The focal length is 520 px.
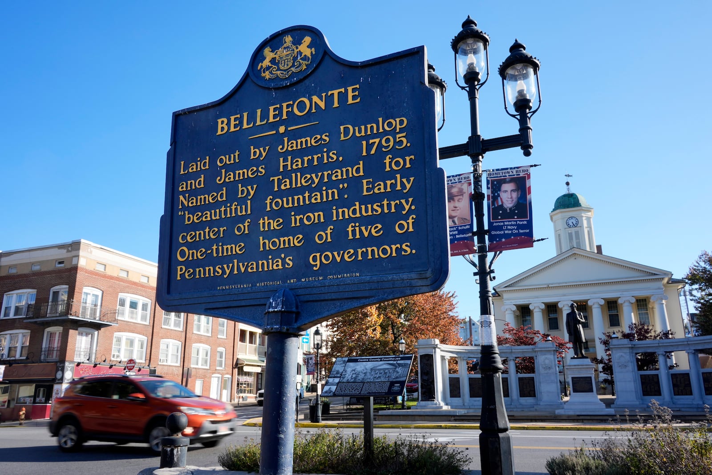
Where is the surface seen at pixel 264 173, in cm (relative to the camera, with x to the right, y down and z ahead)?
(-110, -77, 626)

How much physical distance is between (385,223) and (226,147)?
2.46 meters

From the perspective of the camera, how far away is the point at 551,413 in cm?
2367

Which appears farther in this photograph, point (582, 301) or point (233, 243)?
point (582, 301)

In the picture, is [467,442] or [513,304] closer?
[467,442]

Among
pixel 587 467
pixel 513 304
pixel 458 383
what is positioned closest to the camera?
pixel 587 467

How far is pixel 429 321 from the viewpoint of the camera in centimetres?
3634

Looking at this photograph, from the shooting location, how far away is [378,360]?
408 inches

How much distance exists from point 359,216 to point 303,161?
1064mm

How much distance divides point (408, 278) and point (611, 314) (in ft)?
201

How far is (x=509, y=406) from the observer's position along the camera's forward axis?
27.3 meters

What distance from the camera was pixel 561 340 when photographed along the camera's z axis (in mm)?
45875

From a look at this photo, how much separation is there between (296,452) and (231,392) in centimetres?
4618

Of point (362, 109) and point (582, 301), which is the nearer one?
point (362, 109)

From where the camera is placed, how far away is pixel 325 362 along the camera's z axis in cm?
3597

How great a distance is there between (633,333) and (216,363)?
3773cm

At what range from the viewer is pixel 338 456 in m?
8.31

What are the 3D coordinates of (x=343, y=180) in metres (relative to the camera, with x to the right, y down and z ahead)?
(-0.14, -0.63, 5.78)

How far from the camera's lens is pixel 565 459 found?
7.95m

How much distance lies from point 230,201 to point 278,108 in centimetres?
129

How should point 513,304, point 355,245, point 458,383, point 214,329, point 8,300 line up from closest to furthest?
point 355,245
point 458,383
point 8,300
point 214,329
point 513,304

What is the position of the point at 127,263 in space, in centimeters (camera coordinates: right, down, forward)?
(-1824, 209, 4134)

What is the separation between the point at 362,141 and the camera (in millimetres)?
5789
